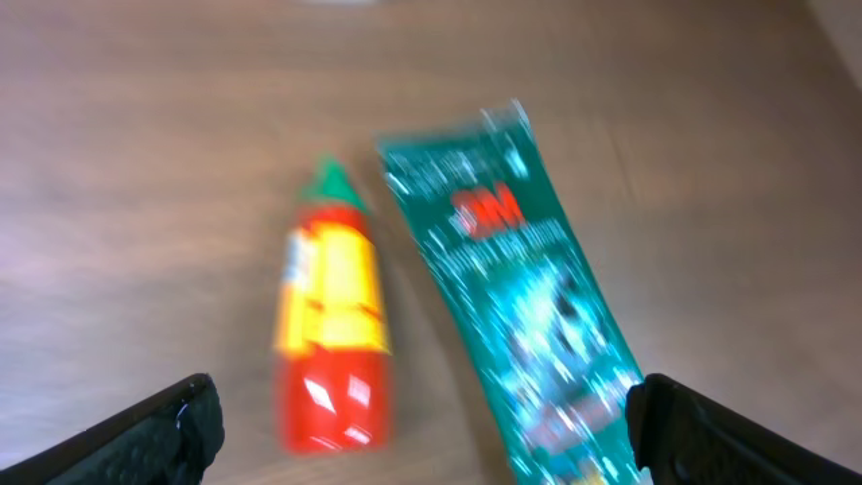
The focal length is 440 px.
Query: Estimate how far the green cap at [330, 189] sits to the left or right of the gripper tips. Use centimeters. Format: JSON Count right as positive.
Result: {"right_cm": -6.6}
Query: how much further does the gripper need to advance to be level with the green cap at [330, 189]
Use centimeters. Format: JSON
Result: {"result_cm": 20.0}
